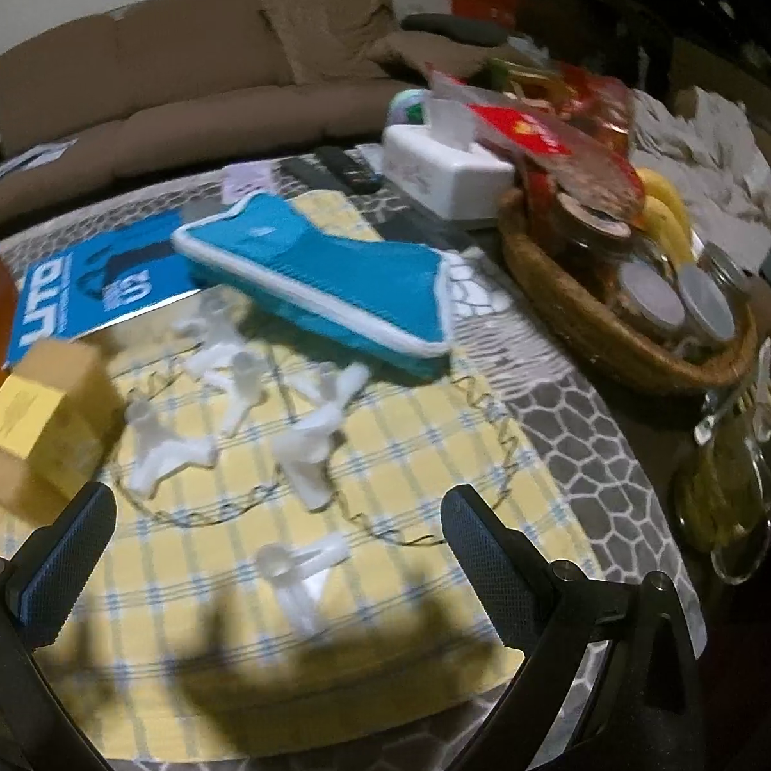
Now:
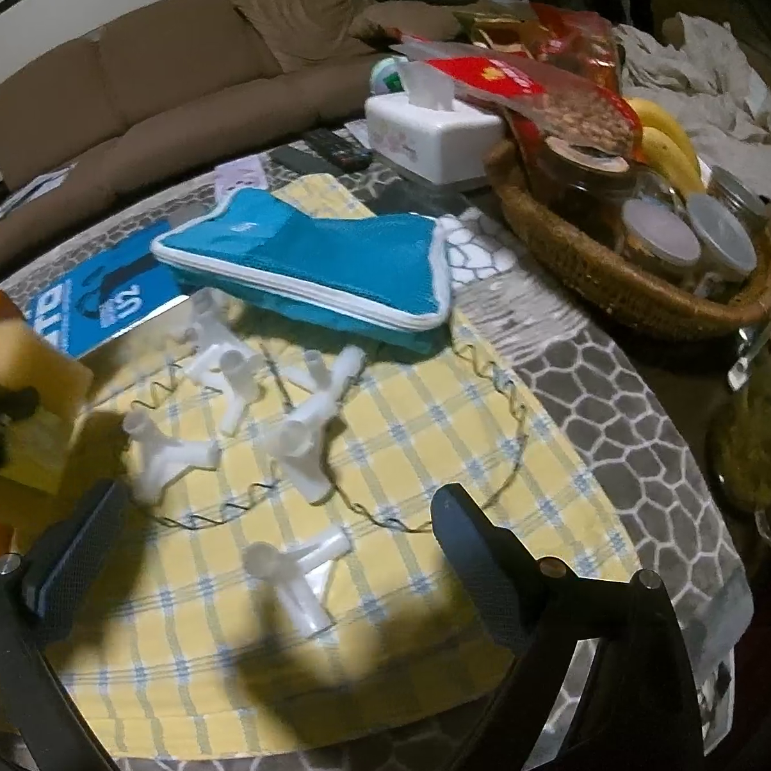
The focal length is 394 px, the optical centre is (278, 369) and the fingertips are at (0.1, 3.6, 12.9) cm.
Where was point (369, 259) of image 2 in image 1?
[382, 282]
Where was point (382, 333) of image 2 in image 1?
[390, 355]
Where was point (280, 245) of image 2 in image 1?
[300, 255]
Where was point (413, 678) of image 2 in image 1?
[405, 683]
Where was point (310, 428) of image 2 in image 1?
[324, 436]
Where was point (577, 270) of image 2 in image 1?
[571, 320]
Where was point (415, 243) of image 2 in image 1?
[424, 273]
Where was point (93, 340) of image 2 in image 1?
[94, 321]
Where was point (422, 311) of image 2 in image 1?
[430, 339]
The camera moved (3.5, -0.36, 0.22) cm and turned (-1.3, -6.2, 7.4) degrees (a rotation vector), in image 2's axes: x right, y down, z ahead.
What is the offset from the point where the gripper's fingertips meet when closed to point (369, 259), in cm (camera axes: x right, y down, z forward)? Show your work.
In image 1: (382, 282)
Lens distortion: small
With the camera's turn undone = (382, 282) rotated by (1.3, 6.2, -7.4) degrees = (416, 253)
Parallax in x = 416 - 369 = 47 px
Pixels from centre = 416 - 278 = 138 px
Depth = (focal length × move right - pixels from centre × move ahead) / parallax = (394 × 3.5 - 138 × 0.22) / 47 = (1379 - 30.36) / 47 = 1348.64 / 47 = 28.7 cm
Right of the camera ≈ 6.9 cm
Down from the camera ≈ -8.5 cm
Offset = (right, down, depth) - fingertips = (6.9, -8.5, 28.7) - (0.1, 3.6, 12.9) = (6.8, -12.1, 15.8) cm
Between the fingers? no
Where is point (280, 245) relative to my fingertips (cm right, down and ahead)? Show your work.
In image 1: (300, 255)
Lens distortion: small
With the camera's turn undone = (300, 255) rotated by (1.3, 6.2, -7.4) degrees = (328, 239)
Parallax in x = 328 - 280 = 48 px
Pixels from centre = 328 - 278 = 50 px
Depth = (focal length × move right - pixels from centre × move ahead) / parallax = (394 × 3.5 - 50 × 0.22) / 48 = (1379 - 11) / 48 = 1368 / 48 = 28.5 cm
Right of the camera ≈ 0.1 cm
Down from the camera ≈ -9.3 cm
Offset = (right, down, depth) - fingertips = (0.1, -9.3, 28.5) - (0.1, 3.6, 12.9) = (0.0, -12.9, 15.6) cm
Between the fingers? no
